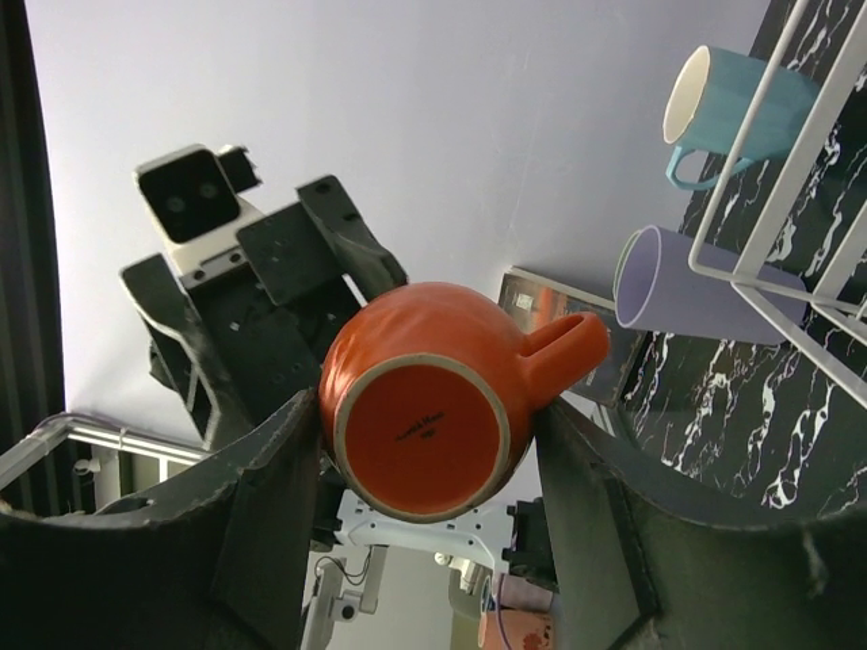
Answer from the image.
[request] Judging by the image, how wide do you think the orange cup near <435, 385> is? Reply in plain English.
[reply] For the orange cup near <435, 385>, the width is 5.3 cm.
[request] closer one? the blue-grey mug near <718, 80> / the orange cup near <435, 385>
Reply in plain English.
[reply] Between the orange cup near <435, 385> and the blue-grey mug near <718, 80>, the nearer to the camera turns out to be the orange cup.
